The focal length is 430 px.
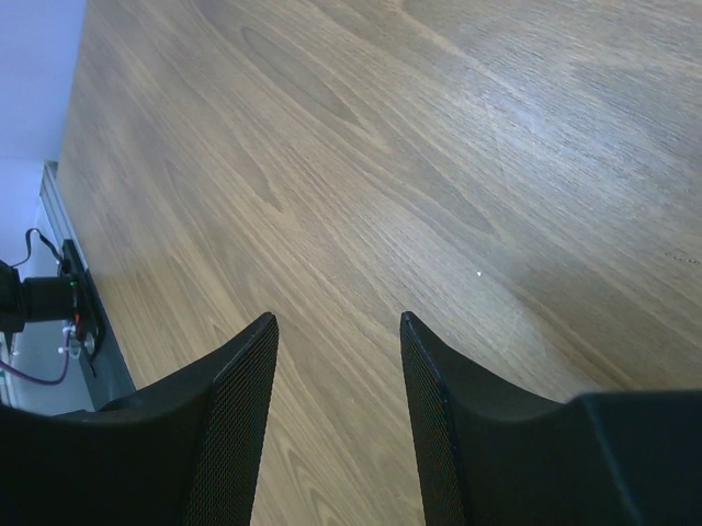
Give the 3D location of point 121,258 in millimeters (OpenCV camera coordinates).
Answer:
(-279, -9, 513)

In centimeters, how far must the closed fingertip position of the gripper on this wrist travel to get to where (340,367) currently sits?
12.3

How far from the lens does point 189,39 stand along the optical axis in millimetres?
388

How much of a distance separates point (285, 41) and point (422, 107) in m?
0.133

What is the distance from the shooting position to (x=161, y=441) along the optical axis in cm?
6.2

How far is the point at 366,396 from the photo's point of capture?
24.9 centimetres

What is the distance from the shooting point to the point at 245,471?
0.348ft

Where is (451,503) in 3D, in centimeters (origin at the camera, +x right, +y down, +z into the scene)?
(1.7, 4.2, 7.5)

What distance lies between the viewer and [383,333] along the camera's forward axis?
241 mm

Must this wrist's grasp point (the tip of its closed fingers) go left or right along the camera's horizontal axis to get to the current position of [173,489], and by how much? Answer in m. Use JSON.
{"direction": "left", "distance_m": 0.022}

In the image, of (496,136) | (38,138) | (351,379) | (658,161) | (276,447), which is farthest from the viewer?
(38,138)

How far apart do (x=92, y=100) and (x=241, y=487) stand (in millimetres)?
641

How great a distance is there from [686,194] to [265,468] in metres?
0.305

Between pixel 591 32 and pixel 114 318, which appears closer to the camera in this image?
pixel 591 32

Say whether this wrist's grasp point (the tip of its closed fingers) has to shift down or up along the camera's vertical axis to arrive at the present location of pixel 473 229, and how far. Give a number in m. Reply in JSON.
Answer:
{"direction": "up", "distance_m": 0.036}

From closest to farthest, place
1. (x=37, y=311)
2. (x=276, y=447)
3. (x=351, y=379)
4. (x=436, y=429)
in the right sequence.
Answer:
1. (x=436, y=429)
2. (x=351, y=379)
3. (x=276, y=447)
4. (x=37, y=311)

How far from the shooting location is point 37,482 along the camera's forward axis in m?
0.043

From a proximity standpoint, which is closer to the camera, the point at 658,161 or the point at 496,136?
the point at 658,161

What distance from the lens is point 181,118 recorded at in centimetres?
40.0

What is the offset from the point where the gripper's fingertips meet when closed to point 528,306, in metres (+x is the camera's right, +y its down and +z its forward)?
(0.081, -0.002, 0.037)

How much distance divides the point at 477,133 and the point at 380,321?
11.1 centimetres

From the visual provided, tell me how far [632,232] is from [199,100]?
13.85 inches

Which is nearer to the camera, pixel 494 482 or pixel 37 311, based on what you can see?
pixel 494 482

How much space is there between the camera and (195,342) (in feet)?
1.277

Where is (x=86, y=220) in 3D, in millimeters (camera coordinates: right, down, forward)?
(-381, -63, 606)

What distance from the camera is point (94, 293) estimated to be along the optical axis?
0.579m

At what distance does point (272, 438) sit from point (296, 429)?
0.103 feet
